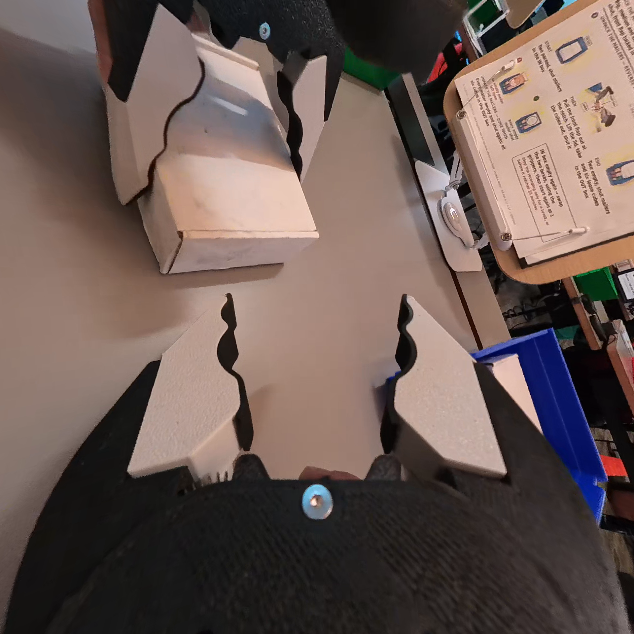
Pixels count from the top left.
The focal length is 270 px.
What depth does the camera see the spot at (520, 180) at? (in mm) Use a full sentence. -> From where the picture was taken, the spot at (520, 180) is about 371mm away.
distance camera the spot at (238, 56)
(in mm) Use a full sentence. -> From the viewpoint of this photo, the spot at (238, 56) is 209mm away.
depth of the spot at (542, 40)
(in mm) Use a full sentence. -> The z-distance from the camera to the spot at (542, 40) is 361mm.
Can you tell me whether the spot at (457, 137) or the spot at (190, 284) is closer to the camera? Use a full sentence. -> Comparing the spot at (457, 137) and the spot at (190, 284), the smaller distance from the camera belongs to the spot at (190, 284).
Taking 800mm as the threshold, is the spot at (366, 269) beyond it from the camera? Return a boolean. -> false
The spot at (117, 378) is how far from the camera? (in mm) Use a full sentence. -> The spot at (117, 378) is at a depth of 157mm.
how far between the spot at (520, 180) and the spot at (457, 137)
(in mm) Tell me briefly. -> Straight-line distance, the spot at (520, 180) to the spot at (457, 137): 113mm.
